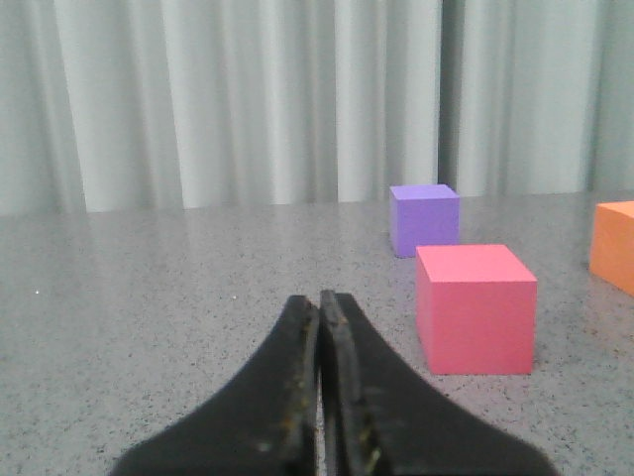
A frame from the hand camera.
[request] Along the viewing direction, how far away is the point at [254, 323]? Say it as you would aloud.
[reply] three hundred sixty-eight millimetres
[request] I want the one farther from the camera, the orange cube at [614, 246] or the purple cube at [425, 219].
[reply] the purple cube
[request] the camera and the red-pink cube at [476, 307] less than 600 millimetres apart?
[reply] yes
